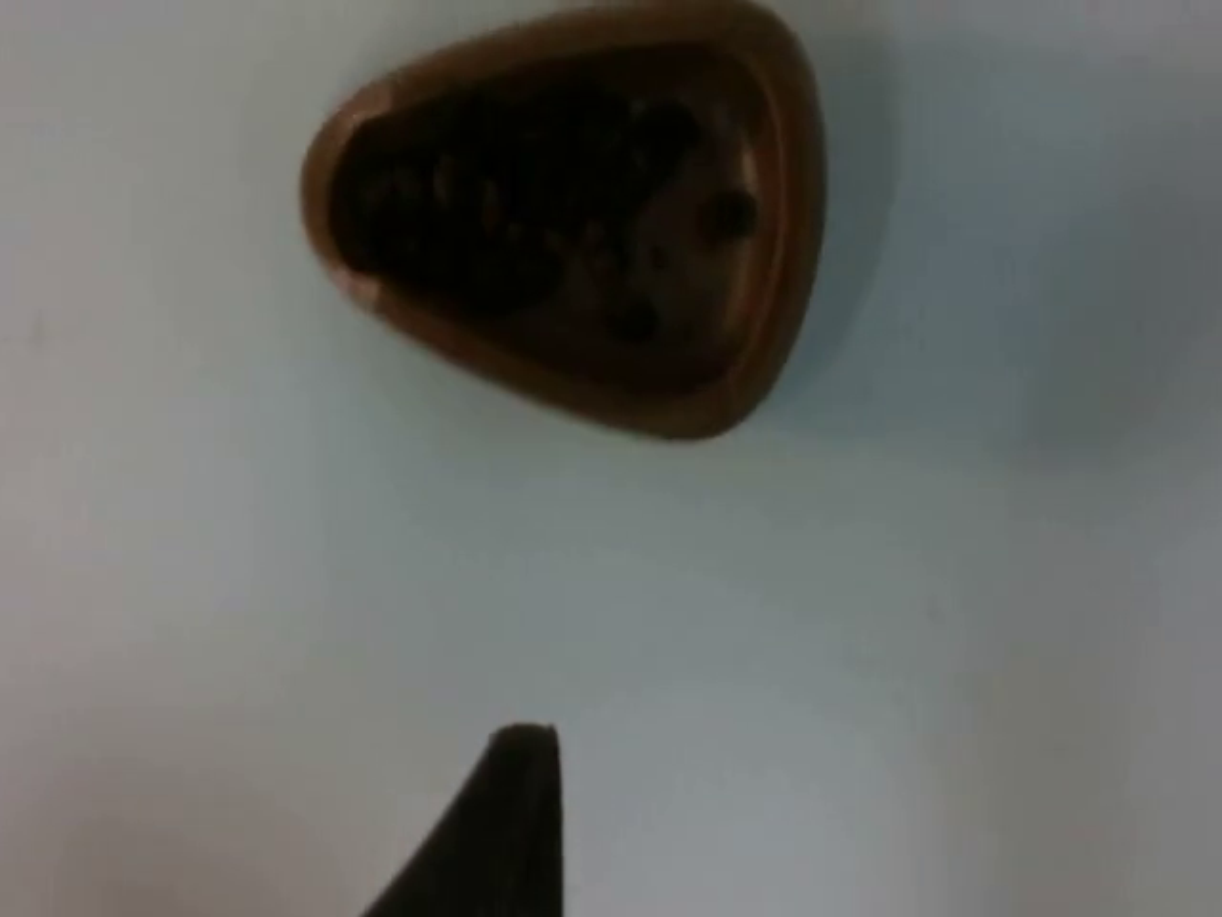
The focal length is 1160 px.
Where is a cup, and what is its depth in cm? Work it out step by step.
Pixel: (575, 213)
Edge pixels: (302, 220), (823, 220)
Span in the image = 823 − 302 = 521 px
True span ≈ 9.7 cm
Depth = focal length × true span / span in the image = 1160 × 9.7 / 521 = 21.6 cm
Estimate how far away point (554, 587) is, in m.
0.243
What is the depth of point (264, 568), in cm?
24.7
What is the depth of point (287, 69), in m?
0.233
